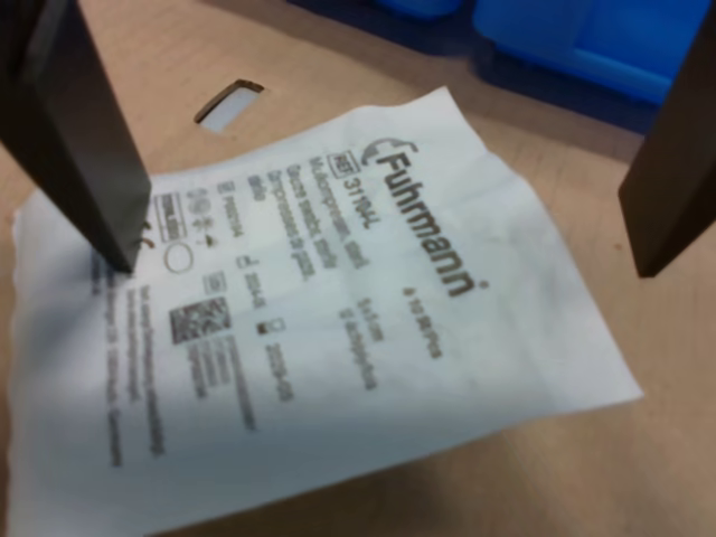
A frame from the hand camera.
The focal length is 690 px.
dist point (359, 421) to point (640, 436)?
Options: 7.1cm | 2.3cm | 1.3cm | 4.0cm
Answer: 7.1cm
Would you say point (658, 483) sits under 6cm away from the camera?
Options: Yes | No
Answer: No
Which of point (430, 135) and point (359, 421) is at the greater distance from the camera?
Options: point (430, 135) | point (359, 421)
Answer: point (430, 135)
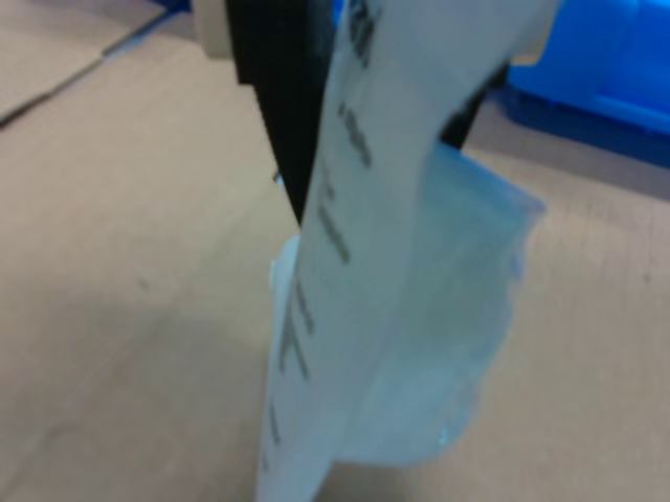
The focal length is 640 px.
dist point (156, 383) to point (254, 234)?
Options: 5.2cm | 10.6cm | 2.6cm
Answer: 5.2cm
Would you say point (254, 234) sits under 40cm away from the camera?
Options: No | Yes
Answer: Yes
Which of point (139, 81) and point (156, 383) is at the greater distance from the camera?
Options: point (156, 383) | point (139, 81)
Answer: point (139, 81)
